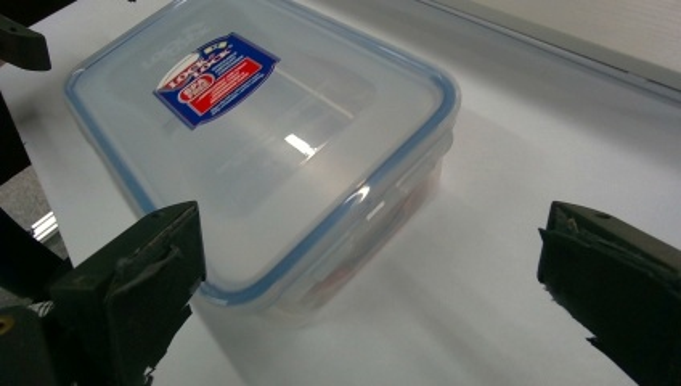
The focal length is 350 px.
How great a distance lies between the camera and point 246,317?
17.8 cm

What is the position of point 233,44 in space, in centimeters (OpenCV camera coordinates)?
(-5.4, -7.6, 17.7)

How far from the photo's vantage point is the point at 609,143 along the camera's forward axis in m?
0.182

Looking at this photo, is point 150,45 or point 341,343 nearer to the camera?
point 341,343

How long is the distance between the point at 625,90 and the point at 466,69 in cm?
8.8

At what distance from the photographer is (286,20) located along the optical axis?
0.179 meters

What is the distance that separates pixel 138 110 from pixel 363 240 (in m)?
0.128

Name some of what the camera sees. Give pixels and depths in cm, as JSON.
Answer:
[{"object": "container", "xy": [265, 153], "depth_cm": 14.3}]

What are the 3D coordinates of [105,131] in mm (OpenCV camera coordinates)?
(-111, -30, 164)

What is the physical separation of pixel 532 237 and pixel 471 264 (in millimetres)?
32

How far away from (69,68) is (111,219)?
0.665ft

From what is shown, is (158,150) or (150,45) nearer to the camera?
(158,150)

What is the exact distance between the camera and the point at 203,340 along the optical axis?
0.177m

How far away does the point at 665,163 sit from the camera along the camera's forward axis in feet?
0.559

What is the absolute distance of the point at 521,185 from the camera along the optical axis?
0.594 ft

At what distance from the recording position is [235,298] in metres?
0.121

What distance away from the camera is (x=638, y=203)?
164mm

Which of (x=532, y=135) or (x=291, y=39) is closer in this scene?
(x=291, y=39)
